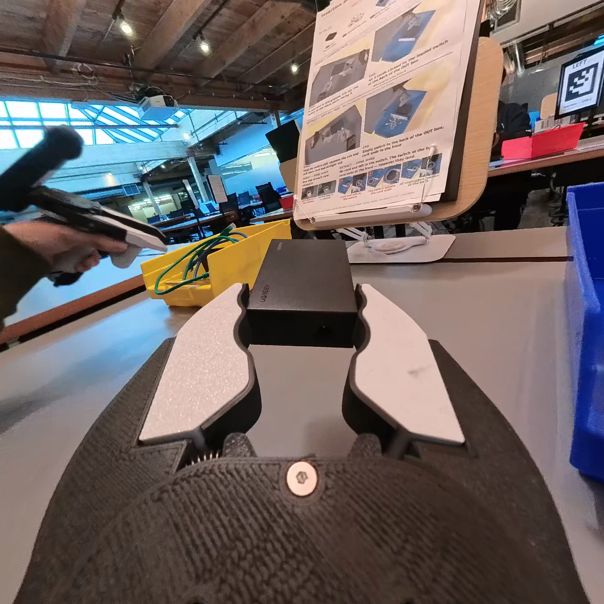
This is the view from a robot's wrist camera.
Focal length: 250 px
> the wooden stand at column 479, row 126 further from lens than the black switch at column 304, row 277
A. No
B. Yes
B.
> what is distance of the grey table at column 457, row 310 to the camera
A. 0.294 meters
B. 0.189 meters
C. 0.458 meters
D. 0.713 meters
A.
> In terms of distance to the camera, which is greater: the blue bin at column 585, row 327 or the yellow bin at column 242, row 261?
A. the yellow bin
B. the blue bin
A.
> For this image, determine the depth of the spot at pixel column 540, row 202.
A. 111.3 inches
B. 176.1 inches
A.
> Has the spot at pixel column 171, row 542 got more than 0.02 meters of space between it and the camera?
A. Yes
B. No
A.
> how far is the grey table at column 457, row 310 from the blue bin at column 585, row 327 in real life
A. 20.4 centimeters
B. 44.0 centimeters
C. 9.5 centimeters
A.
